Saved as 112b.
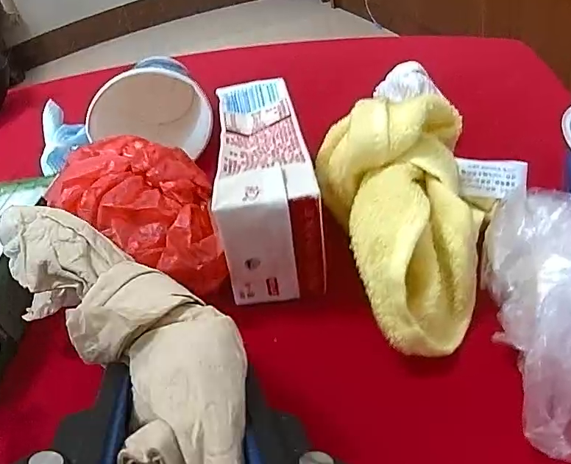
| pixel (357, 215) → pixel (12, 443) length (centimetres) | 15.5 |
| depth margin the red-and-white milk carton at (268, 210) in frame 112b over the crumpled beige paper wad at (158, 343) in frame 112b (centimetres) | 4.7 |
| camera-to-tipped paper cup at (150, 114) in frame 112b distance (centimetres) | 24.5 |
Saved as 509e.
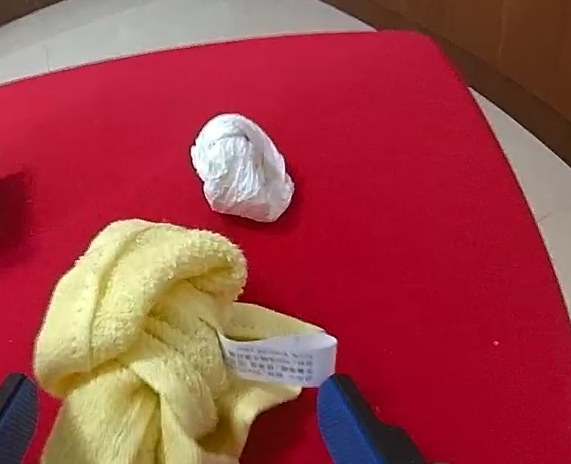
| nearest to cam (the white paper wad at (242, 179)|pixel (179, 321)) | pixel (179, 321) |
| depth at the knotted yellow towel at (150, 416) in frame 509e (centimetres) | 10.2 |
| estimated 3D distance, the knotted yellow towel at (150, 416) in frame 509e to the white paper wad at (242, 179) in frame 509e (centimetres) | 10.5 |
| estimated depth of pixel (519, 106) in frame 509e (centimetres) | 99.4 |
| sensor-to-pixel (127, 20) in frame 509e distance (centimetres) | 170.6 |
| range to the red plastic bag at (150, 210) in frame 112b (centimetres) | 16.3 |
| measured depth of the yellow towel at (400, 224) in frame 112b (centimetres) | 14.6 |
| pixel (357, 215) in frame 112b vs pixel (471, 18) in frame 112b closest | pixel (357, 215) in frame 112b |
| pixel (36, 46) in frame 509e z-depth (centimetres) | 167.4 |
